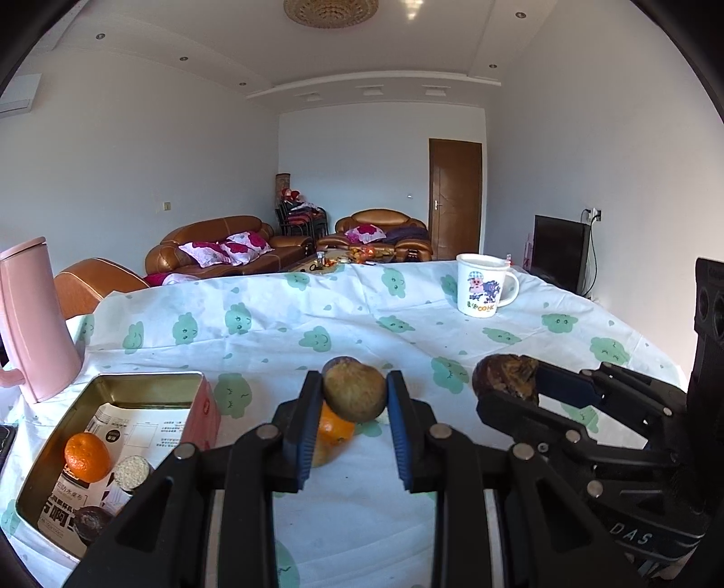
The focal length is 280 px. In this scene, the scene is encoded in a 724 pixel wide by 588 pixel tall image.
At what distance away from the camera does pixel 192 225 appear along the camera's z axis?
2512mm

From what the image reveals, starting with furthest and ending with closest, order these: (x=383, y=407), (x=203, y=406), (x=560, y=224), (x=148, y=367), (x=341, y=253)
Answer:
(x=341, y=253) → (x=560, y=224) → (x=148, y=367) → (x=203, y=406) → (x=383, y=407)

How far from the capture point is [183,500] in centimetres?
4.6

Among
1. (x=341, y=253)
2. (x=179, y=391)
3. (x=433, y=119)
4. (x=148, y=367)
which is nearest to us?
(x=179, y=391)

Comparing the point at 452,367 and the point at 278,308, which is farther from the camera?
the point at 278,308

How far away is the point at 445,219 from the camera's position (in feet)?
13.471

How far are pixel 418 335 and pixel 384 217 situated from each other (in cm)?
380.8

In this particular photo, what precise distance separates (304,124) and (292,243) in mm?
2374

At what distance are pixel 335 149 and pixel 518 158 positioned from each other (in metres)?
2.868

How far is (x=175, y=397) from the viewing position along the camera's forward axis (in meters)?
0.227

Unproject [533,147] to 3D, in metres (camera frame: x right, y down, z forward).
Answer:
(1.975, -1.782, 2.176)

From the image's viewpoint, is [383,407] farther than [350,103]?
No

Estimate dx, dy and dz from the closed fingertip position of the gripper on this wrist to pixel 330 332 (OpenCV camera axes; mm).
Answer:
(-34, -2, 265)

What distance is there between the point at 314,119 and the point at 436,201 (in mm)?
2535

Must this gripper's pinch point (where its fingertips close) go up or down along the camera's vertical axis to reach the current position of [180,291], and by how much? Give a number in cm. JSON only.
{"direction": "up", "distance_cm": 6.7}

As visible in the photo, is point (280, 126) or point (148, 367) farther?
point (280, 126)

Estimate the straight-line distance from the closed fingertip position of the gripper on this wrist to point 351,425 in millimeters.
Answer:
96

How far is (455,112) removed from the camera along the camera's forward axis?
3.438m

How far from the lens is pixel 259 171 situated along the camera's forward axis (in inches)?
150.42

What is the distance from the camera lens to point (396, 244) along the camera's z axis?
3465mm

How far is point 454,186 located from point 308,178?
244.2 cm

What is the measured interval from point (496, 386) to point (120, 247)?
282.6 centimetres

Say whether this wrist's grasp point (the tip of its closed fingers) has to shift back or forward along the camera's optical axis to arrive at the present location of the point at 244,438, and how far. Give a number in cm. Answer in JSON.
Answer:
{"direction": "back", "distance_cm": 5.8}

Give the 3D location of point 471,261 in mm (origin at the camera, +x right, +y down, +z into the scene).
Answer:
(211, -87, 460)

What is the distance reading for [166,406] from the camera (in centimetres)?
22.7

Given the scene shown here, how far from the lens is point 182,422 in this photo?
0.211m

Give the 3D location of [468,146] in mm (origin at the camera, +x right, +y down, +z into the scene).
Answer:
(1837, -2617, 3612)
